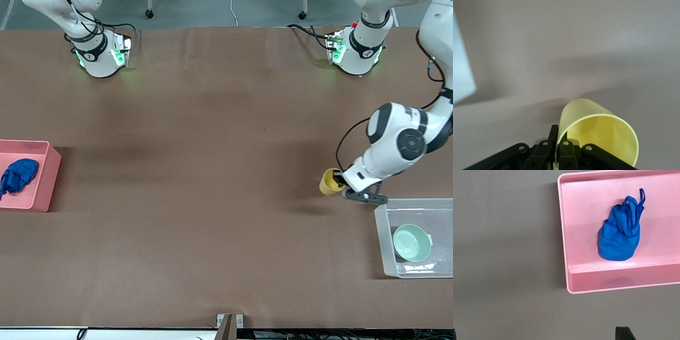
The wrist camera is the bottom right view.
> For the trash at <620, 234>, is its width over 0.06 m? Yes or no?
yes
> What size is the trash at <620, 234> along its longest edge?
roughly 0.141 m
